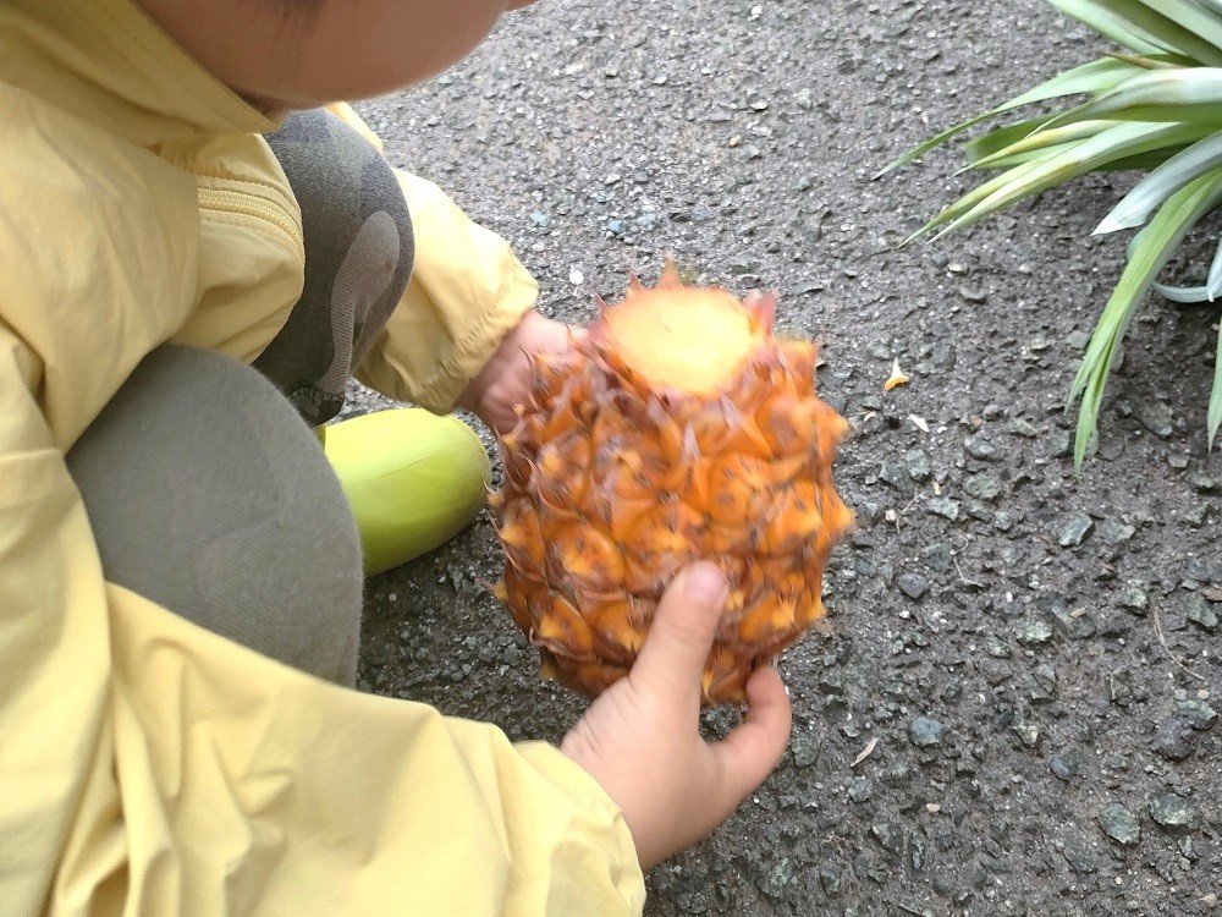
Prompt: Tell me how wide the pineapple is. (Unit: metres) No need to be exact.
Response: 0.09 metres

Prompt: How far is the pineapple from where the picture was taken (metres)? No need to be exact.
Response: 0.42 metres

